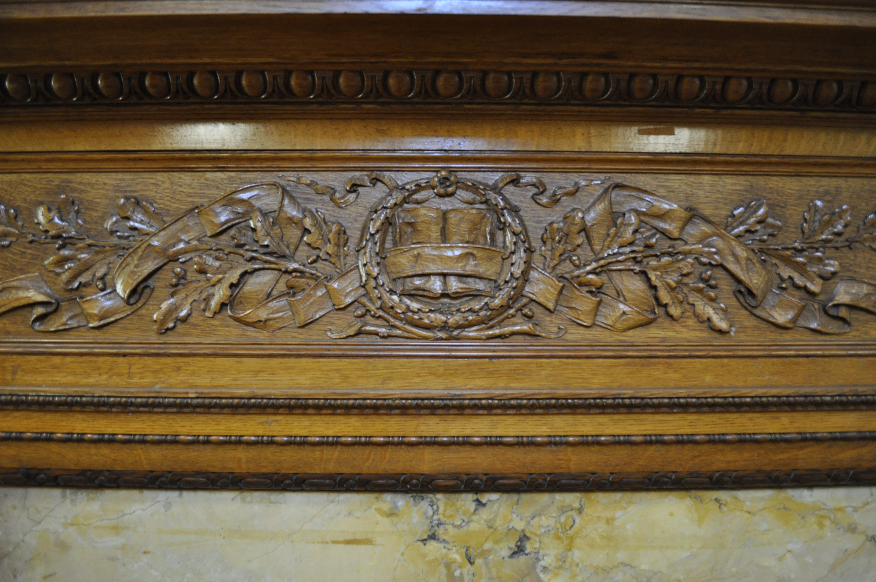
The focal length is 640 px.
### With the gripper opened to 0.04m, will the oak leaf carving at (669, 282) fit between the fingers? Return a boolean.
false

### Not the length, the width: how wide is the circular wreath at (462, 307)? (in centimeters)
22.8cm

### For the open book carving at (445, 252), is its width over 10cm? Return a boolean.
true

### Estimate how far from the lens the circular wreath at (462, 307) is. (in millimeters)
837mm

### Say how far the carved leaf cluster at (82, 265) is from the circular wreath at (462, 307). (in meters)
0.513m

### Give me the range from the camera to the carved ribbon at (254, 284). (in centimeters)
85.6cm

